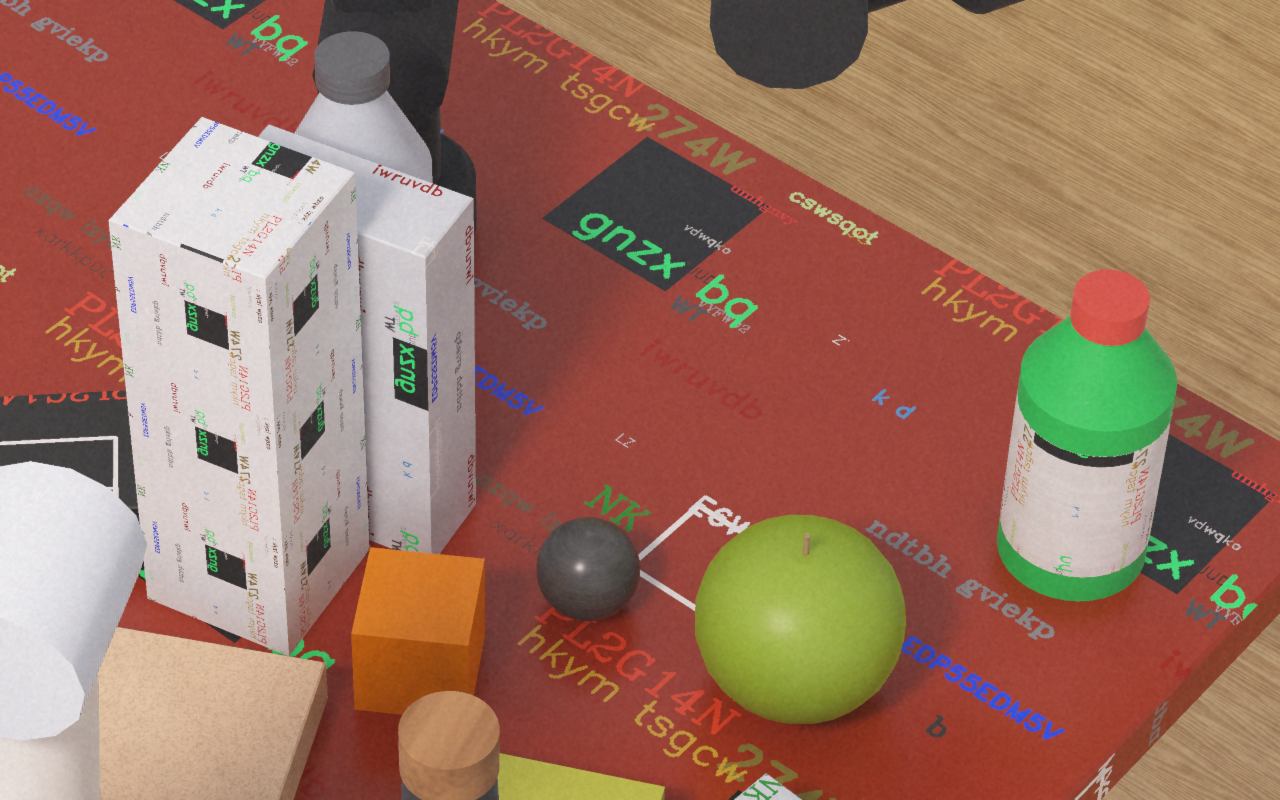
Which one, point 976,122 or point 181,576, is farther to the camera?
point 976,122

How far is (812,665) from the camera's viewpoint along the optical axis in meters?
1.438

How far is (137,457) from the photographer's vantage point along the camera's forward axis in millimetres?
1465

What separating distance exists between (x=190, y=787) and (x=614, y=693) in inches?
7.09

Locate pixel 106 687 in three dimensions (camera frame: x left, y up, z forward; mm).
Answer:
(211, -114, 1462)

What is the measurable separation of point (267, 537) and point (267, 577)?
24mm

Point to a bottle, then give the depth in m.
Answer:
(1087, 445), 1.474 m

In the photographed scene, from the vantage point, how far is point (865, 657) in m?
1.445

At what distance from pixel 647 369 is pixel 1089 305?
0.248m

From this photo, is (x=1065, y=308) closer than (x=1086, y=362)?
No

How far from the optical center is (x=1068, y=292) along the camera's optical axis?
117.21 inches

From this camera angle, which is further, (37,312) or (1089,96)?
(1089,96)

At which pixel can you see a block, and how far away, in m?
[416,628], 1.458 m

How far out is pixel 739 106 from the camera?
312.7cm

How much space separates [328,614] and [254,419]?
0.138 m

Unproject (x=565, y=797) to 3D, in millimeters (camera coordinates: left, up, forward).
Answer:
(29, -153, 1426)

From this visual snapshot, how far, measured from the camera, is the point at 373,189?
144.5 cm

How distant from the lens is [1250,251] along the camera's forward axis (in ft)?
9.898

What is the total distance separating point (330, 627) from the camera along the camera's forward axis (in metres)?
1.519
